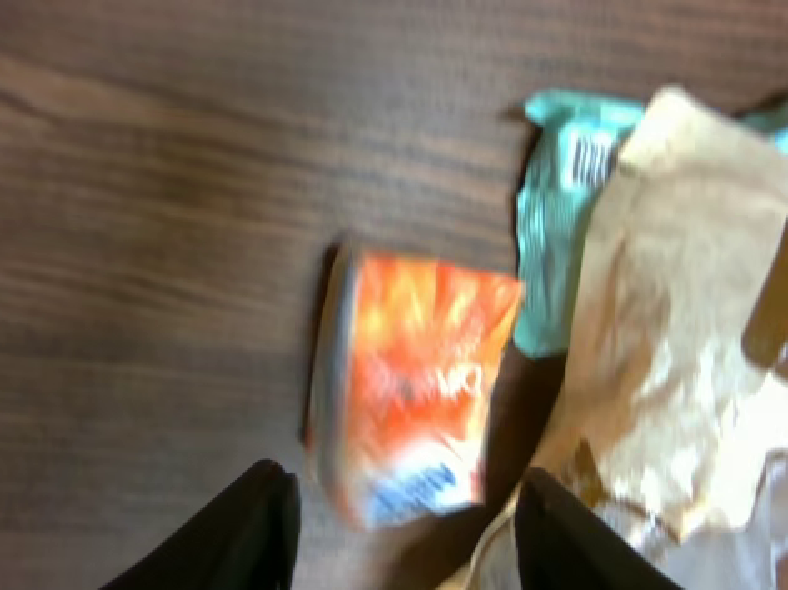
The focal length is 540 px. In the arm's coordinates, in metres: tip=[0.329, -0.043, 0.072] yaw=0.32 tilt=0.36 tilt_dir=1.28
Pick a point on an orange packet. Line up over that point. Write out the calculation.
Orange packet: at (418, 317)
Spot straight below the gripper: (359, 393)
Gap right in the image ≈ 0.016 m
Gap up in the image ≈ 0.021 m
Image right, in the arm's axes = (cos(yaw), sin(yaw)) = (cos(0.32), sin(0.32)) = (0.949, 0.315)
Image up, in the arm's axes = (-sin(yaw), cos(yaw)) = (-0.315, 0.949)
Move = gap right * image right + gap up * image up = 0.016 * (0.949, 0.315) + 0.021 * (-0.315, 0.949) = (0.009, 0.025) m
New position = tip + move = (0.329, -0.043) + (0.009, 0.025) = (0.338, -0.018) m
Distance to move = sqrt(0.009^2 + 0.025^2) = 0.027 m
Lined up already (within 0.02 m)? 0.027 >= 0.02, so no
